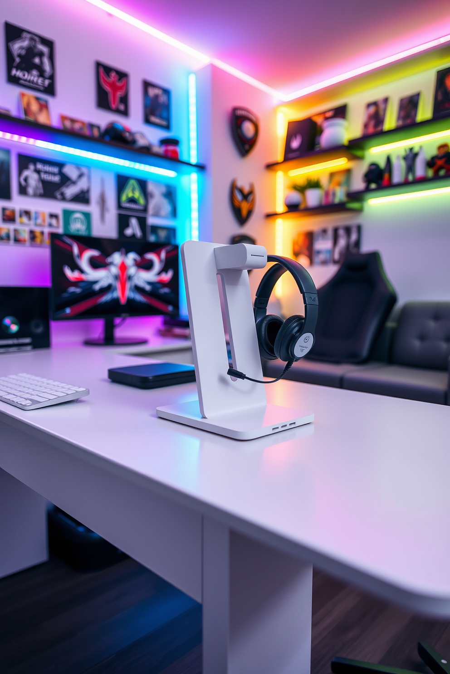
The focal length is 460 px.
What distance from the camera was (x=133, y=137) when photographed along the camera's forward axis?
2.54 metres

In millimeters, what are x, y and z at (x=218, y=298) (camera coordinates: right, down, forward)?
(-12, -69, 815)

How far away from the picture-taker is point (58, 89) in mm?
2432

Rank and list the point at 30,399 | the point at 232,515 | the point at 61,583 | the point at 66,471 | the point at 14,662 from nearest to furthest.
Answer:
the point at 232,515, the point at 66,471, the point at 30,399, the point at 14,662, the point at 61,583

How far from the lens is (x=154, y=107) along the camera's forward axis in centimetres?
293

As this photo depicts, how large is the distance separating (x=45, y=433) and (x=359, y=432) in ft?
1.70

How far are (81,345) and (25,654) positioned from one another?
133 centimetres

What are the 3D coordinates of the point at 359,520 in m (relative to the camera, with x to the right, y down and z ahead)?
(0.13, 0.18, 0.45)

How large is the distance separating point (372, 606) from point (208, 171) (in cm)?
258

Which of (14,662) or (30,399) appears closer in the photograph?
(30,399)

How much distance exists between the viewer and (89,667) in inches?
46.2

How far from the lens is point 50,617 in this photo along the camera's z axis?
1.36m

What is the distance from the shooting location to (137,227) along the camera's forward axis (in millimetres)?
2863

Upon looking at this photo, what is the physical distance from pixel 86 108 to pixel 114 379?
2.03 meters

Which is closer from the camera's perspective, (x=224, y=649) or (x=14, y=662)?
(x=224, y=649)

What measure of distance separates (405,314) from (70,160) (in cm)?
216

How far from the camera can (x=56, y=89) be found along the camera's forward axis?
242 centimetres

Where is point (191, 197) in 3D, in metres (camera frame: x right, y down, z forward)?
(-0.23, -0.96, 3.13)

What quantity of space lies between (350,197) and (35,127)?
1915 millimetres

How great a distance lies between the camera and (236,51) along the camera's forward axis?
9.57 ft

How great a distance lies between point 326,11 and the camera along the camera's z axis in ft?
8.22

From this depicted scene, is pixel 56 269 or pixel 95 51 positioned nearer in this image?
pixel 56 269

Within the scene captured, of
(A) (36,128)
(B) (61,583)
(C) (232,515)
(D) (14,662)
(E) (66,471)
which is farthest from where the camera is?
(A) (36,128)
